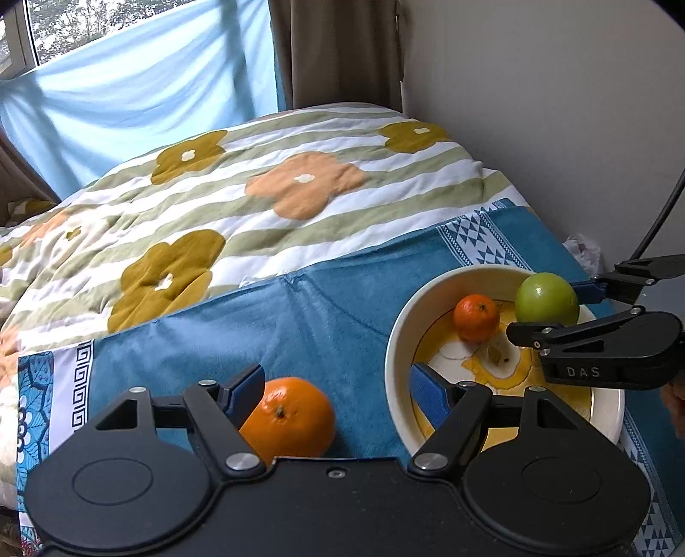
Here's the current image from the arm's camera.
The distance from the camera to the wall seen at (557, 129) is 61.7 cm.
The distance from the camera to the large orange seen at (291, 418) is 17.4 cm.
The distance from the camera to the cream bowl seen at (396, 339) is 21.5 cm.
